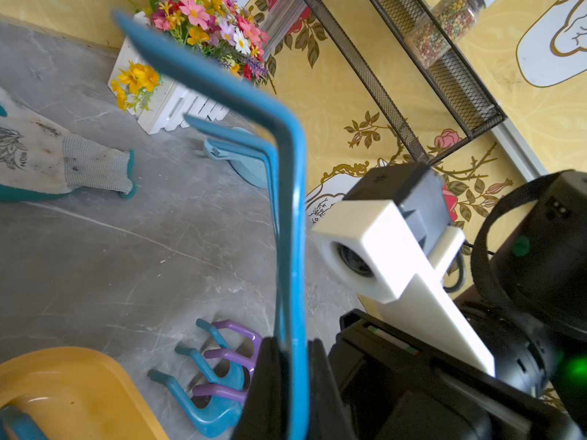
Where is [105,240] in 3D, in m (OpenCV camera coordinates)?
(-0.202, 0.021, 0.259)

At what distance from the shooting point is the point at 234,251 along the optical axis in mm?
385

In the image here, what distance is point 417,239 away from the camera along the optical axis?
89 millimetres

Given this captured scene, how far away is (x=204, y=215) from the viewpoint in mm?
374

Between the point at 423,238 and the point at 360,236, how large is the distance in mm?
25

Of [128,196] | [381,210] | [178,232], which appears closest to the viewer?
[381,210]

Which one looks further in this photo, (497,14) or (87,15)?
(497,14)

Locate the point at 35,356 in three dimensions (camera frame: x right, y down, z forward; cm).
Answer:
(-15.3, 7.6, 14.4)

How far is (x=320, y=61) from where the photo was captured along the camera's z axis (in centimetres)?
59.6

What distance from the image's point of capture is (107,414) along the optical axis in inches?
7.35

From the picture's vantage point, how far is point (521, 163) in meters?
0.446

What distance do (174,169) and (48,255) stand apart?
19.2 cm

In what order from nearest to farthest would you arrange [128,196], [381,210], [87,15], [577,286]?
[381,210]
[577,286]
[128,196]
[87,15]

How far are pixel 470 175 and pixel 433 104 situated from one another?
0.156 metres

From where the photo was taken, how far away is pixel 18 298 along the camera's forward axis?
194mm

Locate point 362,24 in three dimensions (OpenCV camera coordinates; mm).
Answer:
(152, -406, 537)

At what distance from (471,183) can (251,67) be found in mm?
480

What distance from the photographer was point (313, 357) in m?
0.077

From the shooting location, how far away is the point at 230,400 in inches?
10.09

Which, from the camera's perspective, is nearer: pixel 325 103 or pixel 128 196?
pixel 128 196

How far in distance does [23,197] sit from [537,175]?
718 millimetres

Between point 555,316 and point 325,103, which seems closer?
point 555,316

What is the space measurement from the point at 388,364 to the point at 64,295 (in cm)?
26.7
